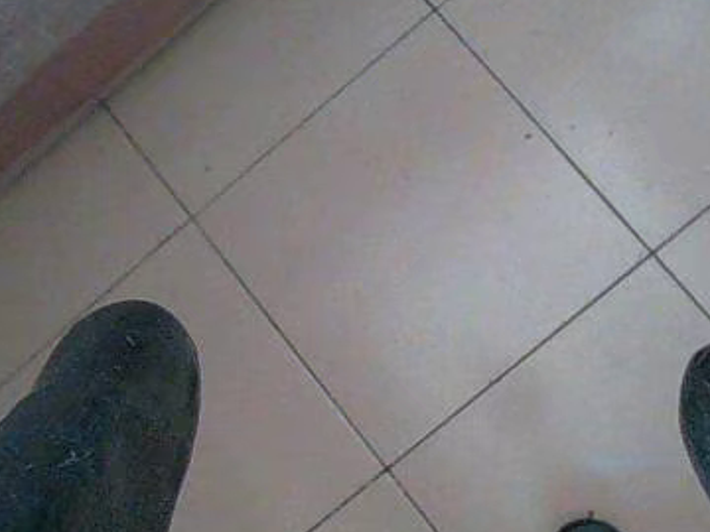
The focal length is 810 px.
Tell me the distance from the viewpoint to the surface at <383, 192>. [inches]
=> Maybe 29.1in.
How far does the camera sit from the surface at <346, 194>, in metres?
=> The surface at <346, 194> sits about 0.747m away.
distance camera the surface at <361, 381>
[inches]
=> I'd estimate 28.2in.
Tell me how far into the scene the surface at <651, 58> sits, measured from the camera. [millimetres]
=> Its depth is about 698mm.
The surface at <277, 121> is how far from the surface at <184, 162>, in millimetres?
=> Roughly 101mm in a straight line.
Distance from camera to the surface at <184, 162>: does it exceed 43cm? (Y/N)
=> Y
